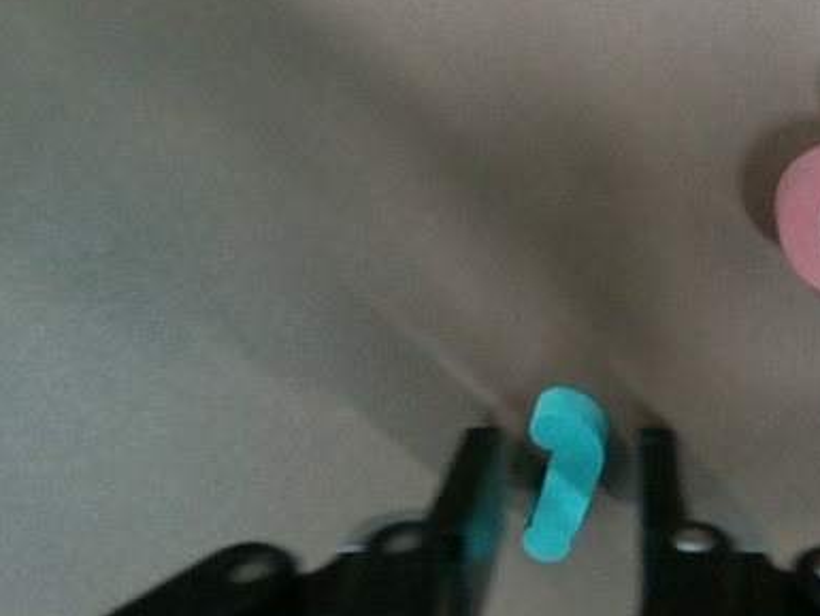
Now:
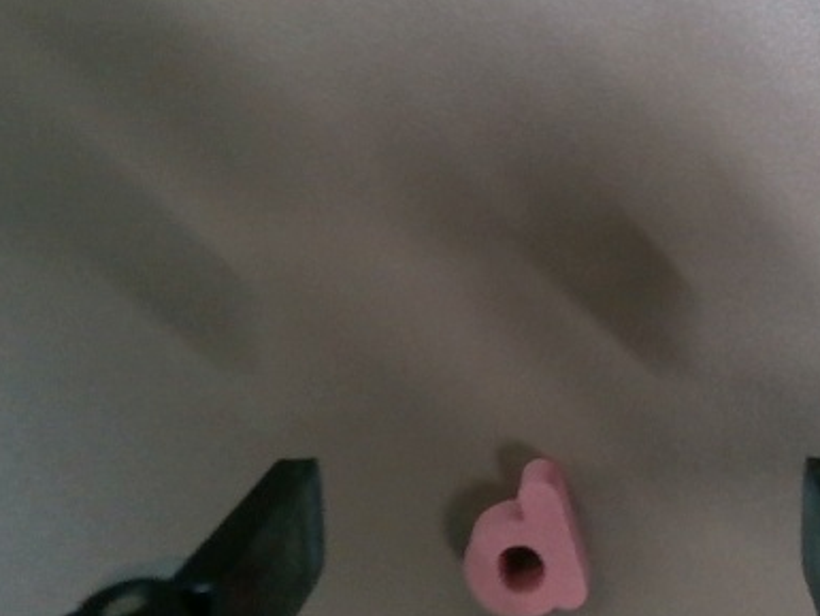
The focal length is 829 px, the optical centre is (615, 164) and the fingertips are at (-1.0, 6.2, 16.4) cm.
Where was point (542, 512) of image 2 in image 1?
out of view
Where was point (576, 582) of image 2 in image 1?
out of view
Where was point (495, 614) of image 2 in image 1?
[818, 290]
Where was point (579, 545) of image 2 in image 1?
out of view
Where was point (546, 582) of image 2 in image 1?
out of view
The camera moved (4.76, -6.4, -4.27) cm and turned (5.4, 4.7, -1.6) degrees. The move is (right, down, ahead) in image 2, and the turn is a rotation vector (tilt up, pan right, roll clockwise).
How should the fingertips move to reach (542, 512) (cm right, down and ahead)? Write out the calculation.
In image 1: out of view, so can't triangulate
Estimated depth ≈ 17.5 cm
Right of the camera = (x − centre x) × depth ÷ focal length = (542 − 615) × 17.5 ÷ 829 = -1.5 cm
Down from the camera = (y − centre y) × depth ÷ focal length = (512 − 164) × 17.5 ÷ 829 = 7.3 cm
From the fingertips = (right, down, depth) − fingertips = (-1.5, 7.3, 17.5) − (-1.0, 6.2, 16.4) = (-0.5, 1.1, 1.1) cm
Would the fingertips close on that exact spot? maybe
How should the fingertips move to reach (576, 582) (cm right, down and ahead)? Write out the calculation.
In image 1: out of view, so can't triangulate
Estimated depth ≈ 17.8 cm
Right of the camera = (x − centre x) × depth ÷ focal length = (576 − 615) × 17.8 ÷ 829 = -0.8 cm
Down from the camera = (y − centre y) × depth ÷ focal length = (582 − 164) × 17.8 ÷ 829 = 9.0 cm
From the fingertips = (right, down, depth) − fingertips = (-0.8, 9.0, 17.8) − (-1.0, 6.2, 16.4) = (0.2, 2.8, 1.4) cm
Would the fingertips close on that exact spot? no
